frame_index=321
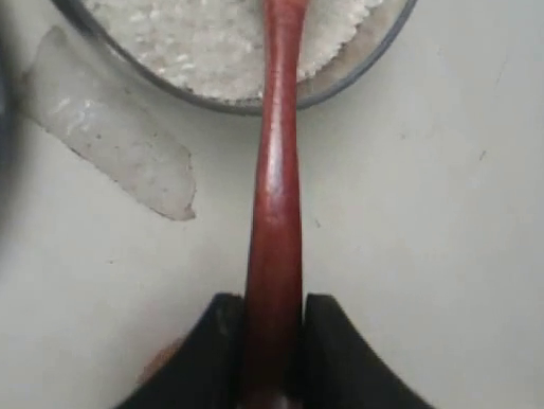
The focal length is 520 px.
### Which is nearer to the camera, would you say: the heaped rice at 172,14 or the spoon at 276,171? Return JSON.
{"result": "spoon"}

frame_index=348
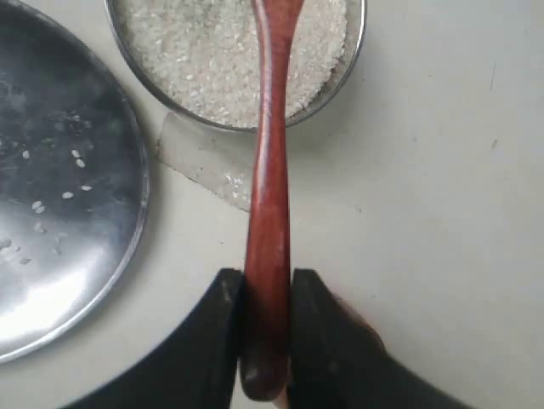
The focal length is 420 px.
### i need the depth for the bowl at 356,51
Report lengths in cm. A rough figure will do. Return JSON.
{"result_cm": 23}

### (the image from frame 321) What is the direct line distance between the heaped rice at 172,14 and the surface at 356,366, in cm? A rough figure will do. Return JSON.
{"result_cm": 10}

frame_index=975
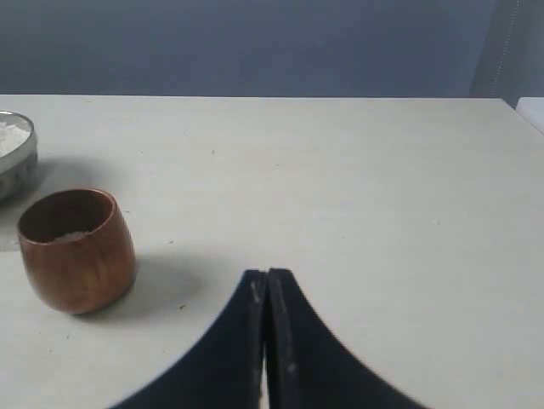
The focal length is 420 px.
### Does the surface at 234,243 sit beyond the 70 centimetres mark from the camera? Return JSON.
{"result": false}

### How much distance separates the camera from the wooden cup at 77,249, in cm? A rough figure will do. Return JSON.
{"result_cm": 28}

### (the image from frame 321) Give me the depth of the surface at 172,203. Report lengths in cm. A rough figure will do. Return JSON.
{"result_cm": 22}

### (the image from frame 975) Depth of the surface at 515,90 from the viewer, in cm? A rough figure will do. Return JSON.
{"result_cm": 96}

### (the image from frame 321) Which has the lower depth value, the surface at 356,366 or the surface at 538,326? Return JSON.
{"result": "surface at 356,366"}

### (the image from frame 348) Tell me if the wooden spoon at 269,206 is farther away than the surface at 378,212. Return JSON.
{"result": false}

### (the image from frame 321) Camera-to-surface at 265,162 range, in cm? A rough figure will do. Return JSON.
{"result_cm": 11}

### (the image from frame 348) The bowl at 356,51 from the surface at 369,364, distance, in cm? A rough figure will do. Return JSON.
{"result_cm": 19}

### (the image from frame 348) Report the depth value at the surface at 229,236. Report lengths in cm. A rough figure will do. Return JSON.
{"result_cm": 28}

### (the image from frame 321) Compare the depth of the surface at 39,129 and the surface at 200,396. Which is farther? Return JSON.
{"result": "surface at 39,129"}

